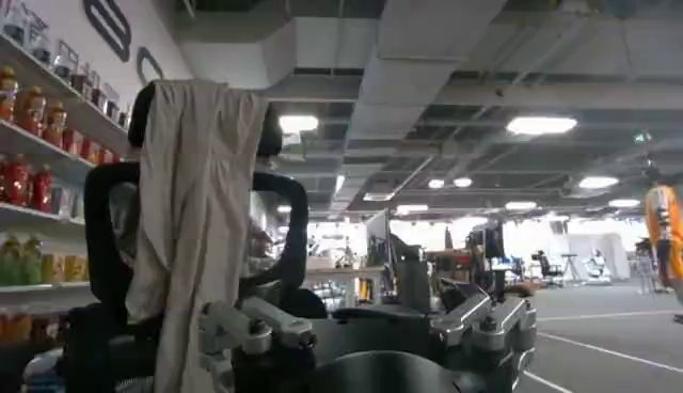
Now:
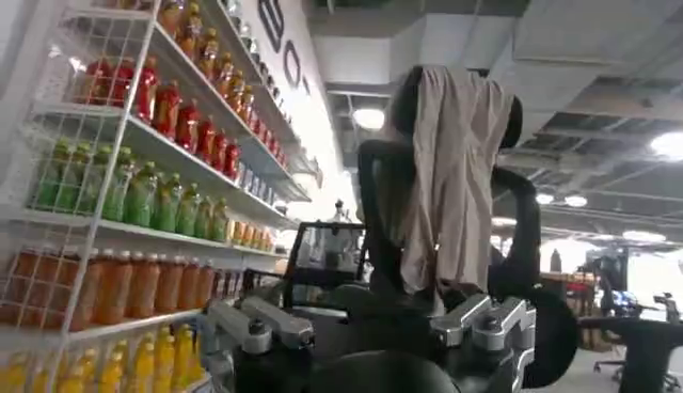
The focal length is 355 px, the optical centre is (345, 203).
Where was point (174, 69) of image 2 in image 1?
out of view
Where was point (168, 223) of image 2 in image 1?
out of view
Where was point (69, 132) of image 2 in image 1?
out of view
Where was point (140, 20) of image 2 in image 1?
out of view
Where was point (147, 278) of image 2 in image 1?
out of view
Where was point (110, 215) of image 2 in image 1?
out of view
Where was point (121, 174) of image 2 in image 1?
out of view
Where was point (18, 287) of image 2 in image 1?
out of view
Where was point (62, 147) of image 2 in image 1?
out of view
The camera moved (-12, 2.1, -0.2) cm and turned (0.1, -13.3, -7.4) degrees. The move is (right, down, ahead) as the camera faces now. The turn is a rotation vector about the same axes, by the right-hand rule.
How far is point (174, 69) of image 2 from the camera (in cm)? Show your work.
Same point in image 1: out of view, so can't triangulate
Depth by eye ≈ 79.4 cm
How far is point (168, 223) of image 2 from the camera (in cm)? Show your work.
Same point in image 1: out of view, so can't triangulate
Depth by eye ≈ 77.2 cm
